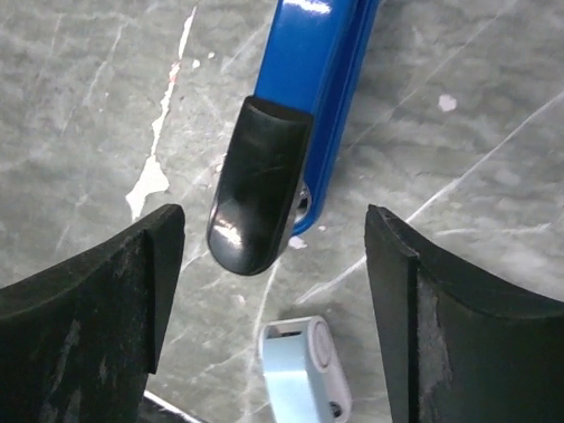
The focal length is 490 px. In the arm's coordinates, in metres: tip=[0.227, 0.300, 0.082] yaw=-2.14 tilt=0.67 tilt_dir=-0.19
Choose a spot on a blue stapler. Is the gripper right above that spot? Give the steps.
Blue stapler: at (292, 118)
Spot straight below the gripper: (290, 198)
Offset right in the picture ≈ -0.001 m
Offset up in the picture ≈ 0.027 m
Picture right, in the arm's axes = (cos(yaw), sin(yaw)) = (cos(-2.14), sin(-2.14)) = (-0.539, -0.842)
Picture up, in the arm's axes = (-sin(yaw), cos(yaw)) = (0.842, -0.539)
Move = offset right · picture right + offset up · picture up = -0.001 · (-0.539, -0.842) + 0.027 · (0.842, -0.539) = (0.023, -0.014) m
Goal = tip + move = (0.227, 0.300) + (0.023, -0.014) = (0.250, 0.286) m
Distance to move = √(0.023² + (-0.014)²) = 0.027 m
Lined up (within 0.02 m)? 0.027 ≥ 0.02, so no
